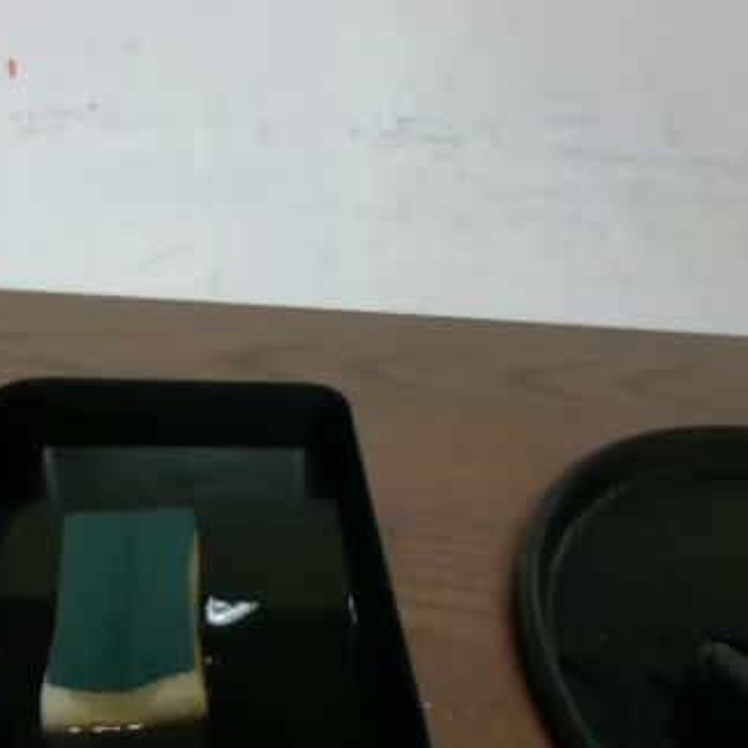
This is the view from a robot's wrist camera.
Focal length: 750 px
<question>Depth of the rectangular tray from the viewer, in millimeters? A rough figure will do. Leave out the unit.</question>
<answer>430</answer>
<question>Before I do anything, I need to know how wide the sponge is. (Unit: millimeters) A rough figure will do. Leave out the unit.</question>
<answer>53</answer>
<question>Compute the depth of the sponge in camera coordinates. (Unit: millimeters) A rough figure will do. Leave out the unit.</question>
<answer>268</answer>
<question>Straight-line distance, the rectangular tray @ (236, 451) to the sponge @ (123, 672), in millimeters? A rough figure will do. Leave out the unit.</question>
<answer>178</answer>
